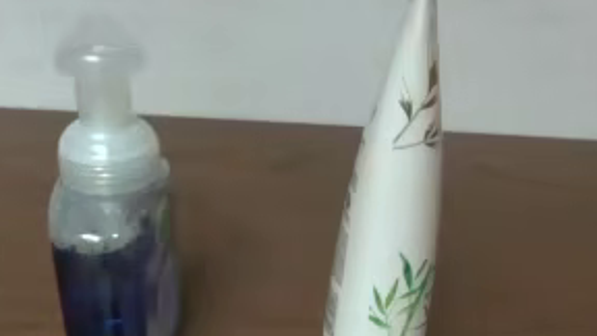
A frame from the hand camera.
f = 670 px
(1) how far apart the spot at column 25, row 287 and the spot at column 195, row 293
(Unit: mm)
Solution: About 99 mm.
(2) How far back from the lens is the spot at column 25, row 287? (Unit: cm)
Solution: About 38.7 cm.
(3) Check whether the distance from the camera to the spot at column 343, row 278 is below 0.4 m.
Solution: Yes.
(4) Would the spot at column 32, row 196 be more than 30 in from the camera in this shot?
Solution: No.
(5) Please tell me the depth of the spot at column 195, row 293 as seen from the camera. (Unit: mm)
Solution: About 392 mm.
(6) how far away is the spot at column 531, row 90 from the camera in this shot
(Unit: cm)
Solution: About 60.2 cm.
